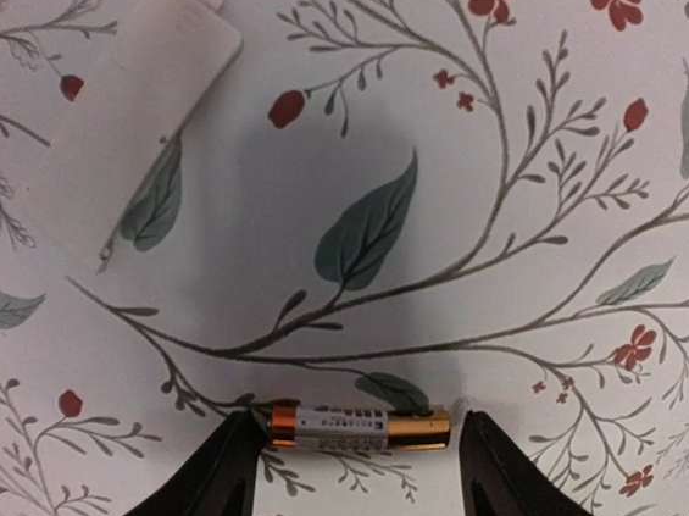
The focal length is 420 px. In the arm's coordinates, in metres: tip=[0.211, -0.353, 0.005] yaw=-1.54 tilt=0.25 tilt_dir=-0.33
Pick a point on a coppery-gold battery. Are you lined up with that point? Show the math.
Coppery-gold battery: at (296, 427)
Going straight down, the gripper lands at: (359, 435)
Gap right in the picture ~ -0.015 m
Gap up in the picture ~ 0.004 m
Picture right, in the arm's axes = (cos(yaw), sin(yaw)) = (cos(-1.54), sin(-1.54)) = (0.031, -1.000)
Picture up, in the arm's axes = (-sin(yaw), cos(yaw)) = (1.000, 0.031)
Move = gap right * picture right + gap up * picture up = -0.015 * (0.031, -1.000) + 0.004 * (1.000, 0.031) = (0.004, 0.015) m
Goal = tip + move = (0.211, -0.353) + (0.004, 0.015) = (0.215, -0.338) m
Length of the move = sqrt(0.004**2 + 0.015**2) = 0.016 m
Lined up (within 0.02 m)? 0.016 < 0.02, so yes
